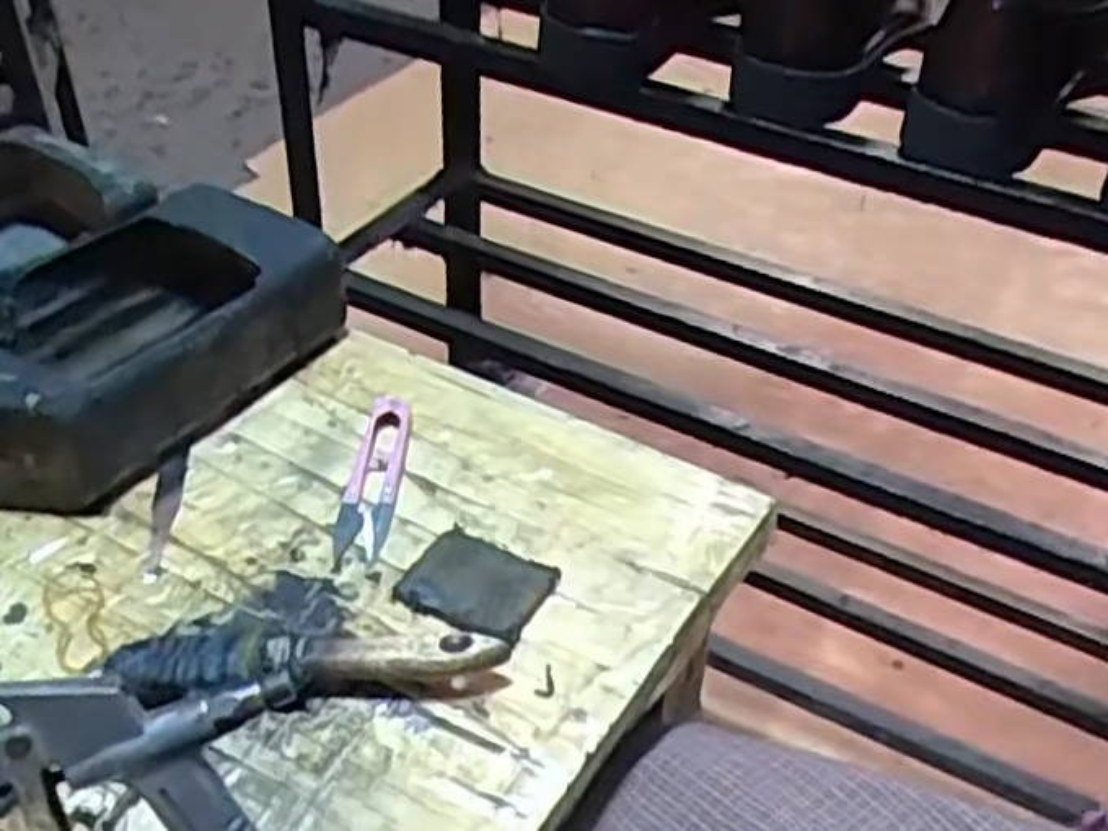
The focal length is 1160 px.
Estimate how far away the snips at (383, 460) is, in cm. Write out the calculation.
Endpoints: (387, 397), (339, 569)
True span ~ 8.3 cm
Span in pixels = sqrt((387 - 339)**2 + (569 - 397)**2) = 179 px
Distance from the camera = focal length * true span / span in pixels = 1160 * 8.3 / 179 = 53.8 cm
